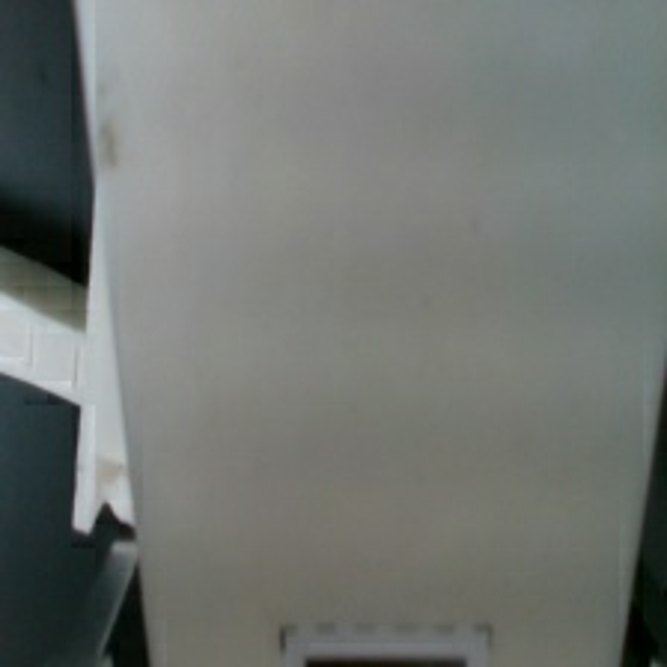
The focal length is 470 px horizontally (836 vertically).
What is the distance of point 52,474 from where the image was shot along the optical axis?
25.3 cm

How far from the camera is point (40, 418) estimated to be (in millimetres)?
247

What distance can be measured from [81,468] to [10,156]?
95mm

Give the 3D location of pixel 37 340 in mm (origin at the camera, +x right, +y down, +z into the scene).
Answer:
(-134, 3, 210)

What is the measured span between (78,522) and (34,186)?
10.3cm

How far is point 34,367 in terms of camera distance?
0.212m

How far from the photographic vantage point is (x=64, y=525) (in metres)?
0.258

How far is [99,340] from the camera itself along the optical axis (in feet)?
0.701

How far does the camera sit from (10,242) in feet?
0.757

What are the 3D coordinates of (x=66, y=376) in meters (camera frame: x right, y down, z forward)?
(-0.123, 0.012, 0.214)

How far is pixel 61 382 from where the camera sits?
8.43 inches

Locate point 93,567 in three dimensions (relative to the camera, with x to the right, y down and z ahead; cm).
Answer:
(-13.6, 7.5, 26.4)

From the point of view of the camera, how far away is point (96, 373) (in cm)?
21.5

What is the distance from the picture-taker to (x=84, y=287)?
0.236 meters

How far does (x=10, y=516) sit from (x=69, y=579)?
36 mm
